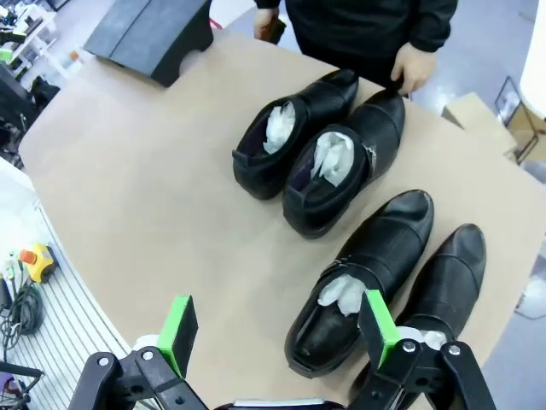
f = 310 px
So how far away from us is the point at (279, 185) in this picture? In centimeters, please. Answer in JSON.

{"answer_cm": 42.5}

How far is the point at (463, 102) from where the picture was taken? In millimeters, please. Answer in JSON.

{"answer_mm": 1182}

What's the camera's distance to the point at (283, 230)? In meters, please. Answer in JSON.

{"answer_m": 0.432}

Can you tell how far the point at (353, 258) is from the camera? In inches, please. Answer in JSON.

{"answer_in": 12.6}

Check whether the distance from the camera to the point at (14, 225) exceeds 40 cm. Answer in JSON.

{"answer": true}

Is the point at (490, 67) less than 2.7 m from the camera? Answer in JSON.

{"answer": true}

